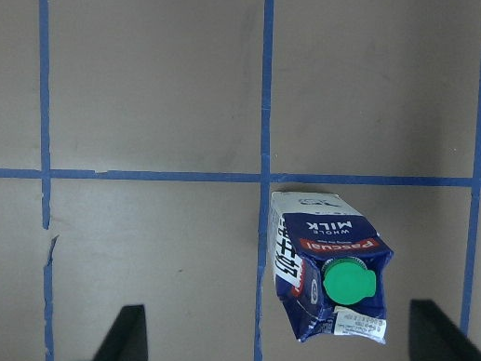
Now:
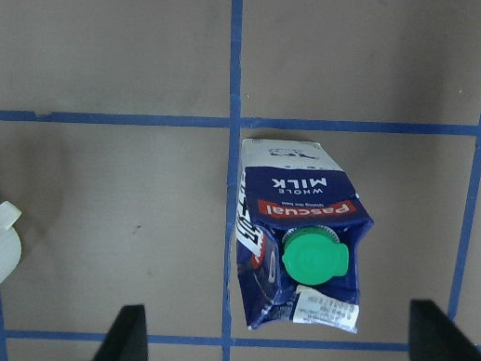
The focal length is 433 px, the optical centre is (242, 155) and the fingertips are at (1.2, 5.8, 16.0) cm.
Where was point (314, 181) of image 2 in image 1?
[341, 224]
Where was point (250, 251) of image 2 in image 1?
[290, 284]
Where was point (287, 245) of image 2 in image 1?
[326, 272]
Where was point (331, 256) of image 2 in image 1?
[362, 280]
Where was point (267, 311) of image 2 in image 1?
[313, 326]
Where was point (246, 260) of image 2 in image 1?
[286, 291]
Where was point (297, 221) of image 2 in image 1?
[332, 254]
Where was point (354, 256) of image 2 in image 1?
[380, 280]
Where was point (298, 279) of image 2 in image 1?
[336, 299]
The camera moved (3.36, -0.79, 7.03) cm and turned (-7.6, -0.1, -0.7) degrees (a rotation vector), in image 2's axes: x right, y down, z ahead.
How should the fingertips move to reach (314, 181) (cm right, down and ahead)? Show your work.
In image 1: (341, 224)
Lens distortion: small
With the camera's turn undone = (341, 224) rotated by (7.6, 0.1, 0.7) degrees = (340, 167)
Disparity in x = 340 − 314 = 26 px
Pixels from centre = 340 − 242 = 98 px
Depth = (focal length × move right − pixels from centre × move ahead) / disparity = (433 × 3.36 − 98 × 7.03) / 26 = (1454.88 − 688.94) / 26 = 765.94 / 26 = 29.5 cm
Right of the camera = (x − centre x) × depth / focal length = (314 − 242) × 29.5 / 433 = 4.9 cm
Down from the camera = (y − centre y) × depth / focal length = (181 − 155) × 29.5 / 433 = 1.8 cm
From the fingertips = (right, down, depth) − fingertips = (4.9, 1.8, 29.5) − (1.2, 5.8, 16.0) = (3.7, -4.0, 13.5) cm
Between the fingers? no
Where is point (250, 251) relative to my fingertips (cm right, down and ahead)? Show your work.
In image 1: (290, 284)
Lens distortion: small
With the camera's turn undone = (290, 284) rotated by (7.6, 0.1, 0.7) degrees = (288, 224)
Disparity in x = 288 − 250 = 38 px
Pixels from centre = 288 − 242 = 46 px
Depth = (focal length × move right − pixels from centre × move ahead) / disparity = (433 × 3.36 − 46 × 7.03) / 38 = (1454.88 − 323.38) / 38 = 1131.5 / 38 = 29.8 cm
Right of the camera = (x − centre x) × depth / focal length = (250 − 242) × 29.8 / 433 = 0.6 cm
Down from the camera = (y − centre y) × depth / focal length = (251 − 155) × 29.8 / 433 = 6.6 cm
From the fingertips = (right, down, depth) − fingertips = (0.6, 6.6, 29.8) − (1.2, 5.8, 16.0) = (-0.6, 0.8, 13.8) cm
Between the fingers? no
